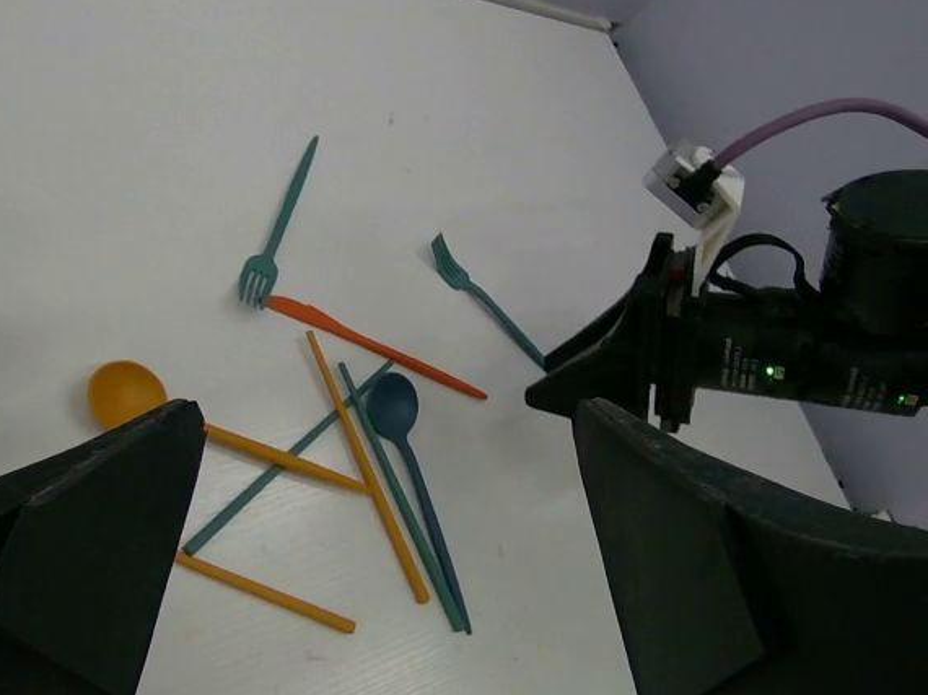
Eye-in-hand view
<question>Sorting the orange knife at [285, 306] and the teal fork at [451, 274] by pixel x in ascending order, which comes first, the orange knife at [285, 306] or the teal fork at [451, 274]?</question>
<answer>the orange knife</answer>
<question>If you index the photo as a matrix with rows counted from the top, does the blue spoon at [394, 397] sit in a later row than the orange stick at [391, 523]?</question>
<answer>no</answer>
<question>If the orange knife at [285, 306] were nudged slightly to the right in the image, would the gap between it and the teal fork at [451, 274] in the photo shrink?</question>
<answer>yes</answer>
